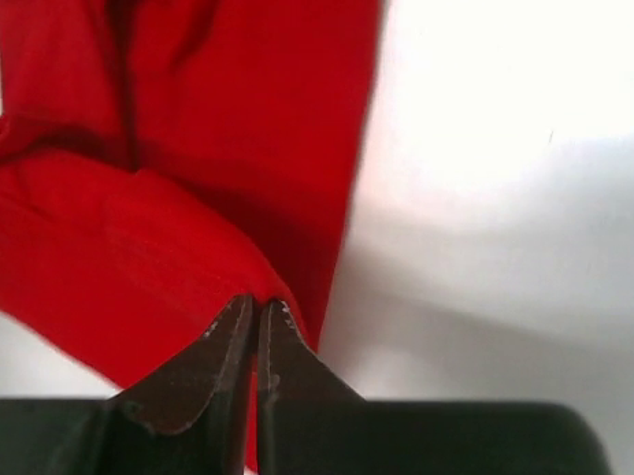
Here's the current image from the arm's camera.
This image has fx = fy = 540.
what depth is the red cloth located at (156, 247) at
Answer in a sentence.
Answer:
From the lens, the red cloth located at (156, 247) is about 22.4 cm away.
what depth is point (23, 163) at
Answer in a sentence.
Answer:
From the lens, point (23, 163) is about 25.9 cm away.
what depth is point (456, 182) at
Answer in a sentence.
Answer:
From the lens, point (456, 182) is about 18.2 cm away.
